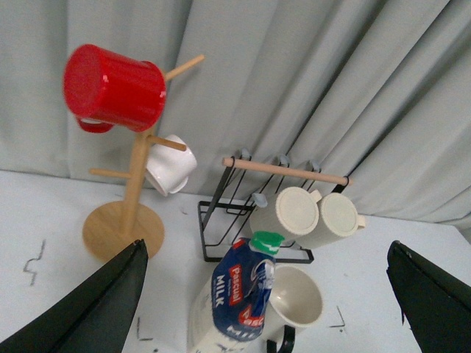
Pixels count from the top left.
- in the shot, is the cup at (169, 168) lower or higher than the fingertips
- Higher
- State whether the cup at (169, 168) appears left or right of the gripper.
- Left
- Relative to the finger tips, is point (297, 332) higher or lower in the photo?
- Lower
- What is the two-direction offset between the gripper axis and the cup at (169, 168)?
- Left: 10.0 cm, down: 12.1 cm
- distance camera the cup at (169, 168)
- 41.0 cm
